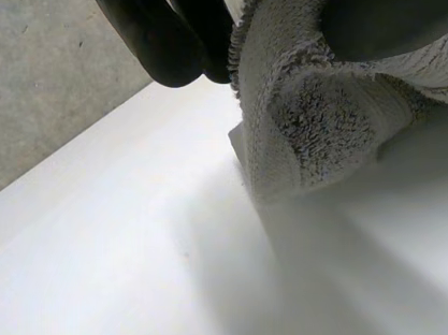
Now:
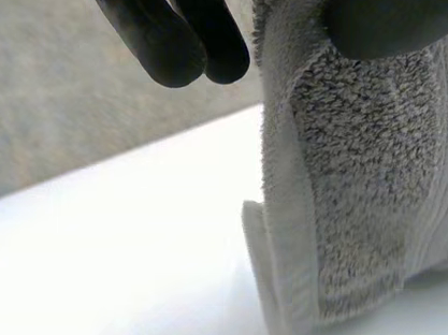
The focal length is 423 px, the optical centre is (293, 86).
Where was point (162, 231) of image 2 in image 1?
[74, 239]
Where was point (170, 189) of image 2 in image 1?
[83, 188]
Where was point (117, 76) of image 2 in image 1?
out of view
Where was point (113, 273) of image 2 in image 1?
[20, 305]
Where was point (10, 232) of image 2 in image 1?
out of view
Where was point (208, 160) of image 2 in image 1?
[123, 143]
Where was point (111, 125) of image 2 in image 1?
[13, 137]
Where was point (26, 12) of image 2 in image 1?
out of view
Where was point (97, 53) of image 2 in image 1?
out of view
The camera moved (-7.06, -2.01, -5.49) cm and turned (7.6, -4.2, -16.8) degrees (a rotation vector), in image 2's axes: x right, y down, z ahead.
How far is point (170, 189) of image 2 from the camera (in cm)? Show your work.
Match in image 1: (83, 188)
Lens distortion: small
Without the rotation = (83, 188) rotated by (-7.6, 4.2, 16.8) degrees = (86, 182)
Disparity in x = 86 - 170 = -84 px
Pixels from centre = 86 - 293 = -207 px
Depth = (focal length * move right - pixels from centre * move ahead) / disparity = (423 * (-7.06) - (-207) * (-5.49)) / (-84) = (-2986.38 - 1136.43) / (-84) = -4122.81 / (-84) = 49.1 cm
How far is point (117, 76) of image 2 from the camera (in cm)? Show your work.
Match in image 1: out of view, so can't triangulate
Depth by eye ≈ 61.2 cm
